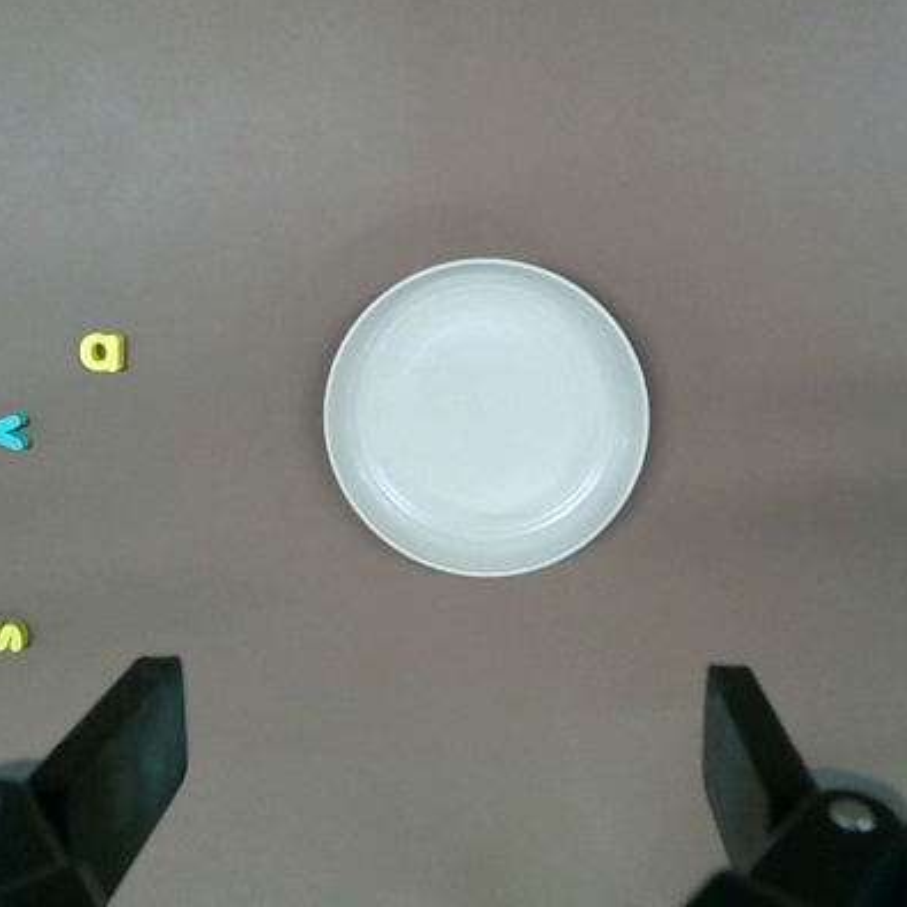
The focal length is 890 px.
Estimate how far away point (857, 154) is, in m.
0.537
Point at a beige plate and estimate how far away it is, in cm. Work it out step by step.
Position in the image: (483, 414)
Endpoints: (332, 462), (641, 373)
Size in the image = sqrt((641 - 332)^2 + (462 - 373)^2) = 322 px
Physical size: about 19.9 cm
Depth = focal length * physical size / size in the image = 890 * 19.9 / 322 = 55.0 cm
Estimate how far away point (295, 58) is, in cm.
53.7
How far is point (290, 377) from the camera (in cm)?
56.9
